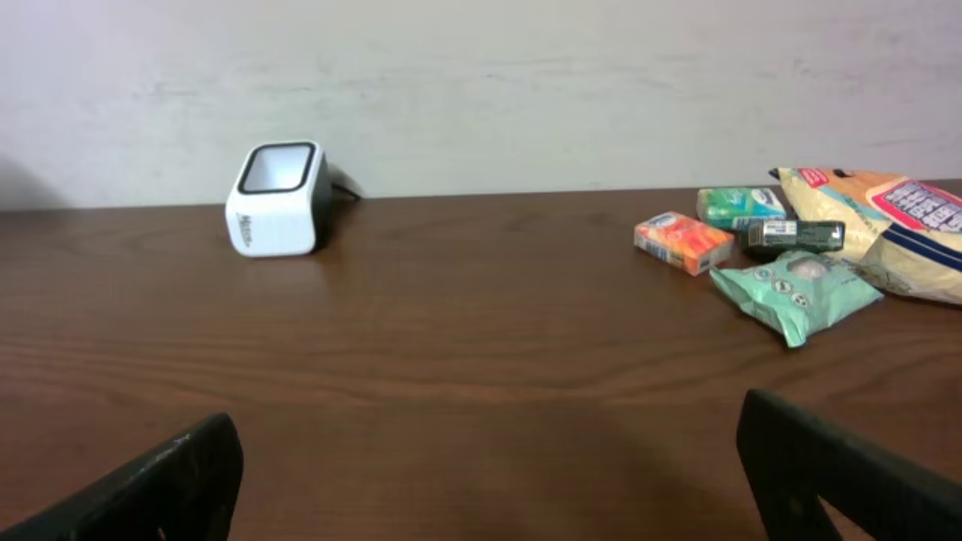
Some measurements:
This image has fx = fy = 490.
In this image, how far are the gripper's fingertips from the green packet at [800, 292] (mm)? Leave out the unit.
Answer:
350
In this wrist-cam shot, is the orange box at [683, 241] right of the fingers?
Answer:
Yes.
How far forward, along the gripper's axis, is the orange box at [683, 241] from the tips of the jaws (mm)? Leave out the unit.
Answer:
329
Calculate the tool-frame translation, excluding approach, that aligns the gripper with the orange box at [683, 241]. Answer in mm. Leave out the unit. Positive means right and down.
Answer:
(179, 85)
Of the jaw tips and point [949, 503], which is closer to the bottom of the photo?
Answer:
Point [949, 503].
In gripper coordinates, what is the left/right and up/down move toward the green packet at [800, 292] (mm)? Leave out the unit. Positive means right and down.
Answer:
(234, 91)
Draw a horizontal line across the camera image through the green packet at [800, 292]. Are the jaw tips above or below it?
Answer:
Below.
